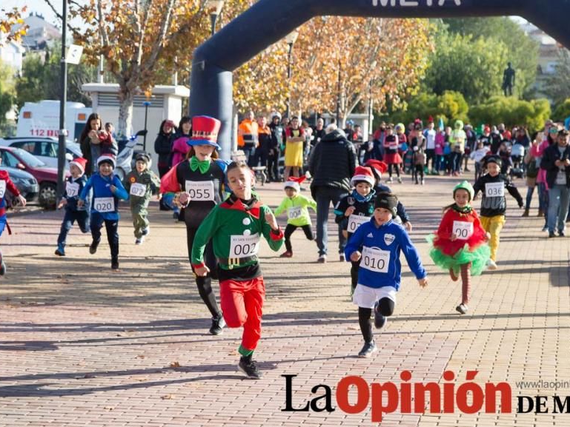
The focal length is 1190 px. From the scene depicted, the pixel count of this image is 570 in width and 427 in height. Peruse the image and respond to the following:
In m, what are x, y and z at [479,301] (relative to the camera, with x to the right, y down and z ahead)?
(2.11, 0.95, 12.83)

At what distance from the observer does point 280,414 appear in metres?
7.42

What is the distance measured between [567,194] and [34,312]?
1165 centimetres

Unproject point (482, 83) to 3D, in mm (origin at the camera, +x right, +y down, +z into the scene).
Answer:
(12831, -8410, 76953)

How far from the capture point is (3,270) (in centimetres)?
1299

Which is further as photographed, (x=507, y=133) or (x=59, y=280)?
(x=507, y=133)

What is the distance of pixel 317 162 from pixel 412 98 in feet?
183

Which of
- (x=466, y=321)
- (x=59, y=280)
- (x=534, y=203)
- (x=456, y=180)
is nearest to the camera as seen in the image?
(x=466, y=321)

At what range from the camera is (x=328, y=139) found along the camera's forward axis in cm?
1565

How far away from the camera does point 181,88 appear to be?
30953mm

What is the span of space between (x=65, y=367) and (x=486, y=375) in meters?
3.13

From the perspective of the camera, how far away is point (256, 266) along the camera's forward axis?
895 cm

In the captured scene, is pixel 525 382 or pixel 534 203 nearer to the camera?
pixel 525 382

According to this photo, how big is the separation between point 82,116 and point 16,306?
33183 mm

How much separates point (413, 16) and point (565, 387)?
1255 centimetres

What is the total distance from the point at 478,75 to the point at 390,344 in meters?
68.4

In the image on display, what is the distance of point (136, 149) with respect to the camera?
94.6ft

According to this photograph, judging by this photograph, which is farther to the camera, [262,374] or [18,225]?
[18,225]

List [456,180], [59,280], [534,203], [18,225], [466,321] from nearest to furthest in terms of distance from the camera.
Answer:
1. [466,321]
2. [59,280]
3. [18,225]
4. [534,203]
5. [456,180]

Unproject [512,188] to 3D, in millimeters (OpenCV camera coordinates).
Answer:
(2799, -310, 14603)

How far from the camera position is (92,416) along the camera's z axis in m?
7.34

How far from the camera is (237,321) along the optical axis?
28.3 ft

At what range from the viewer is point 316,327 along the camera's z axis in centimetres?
1089
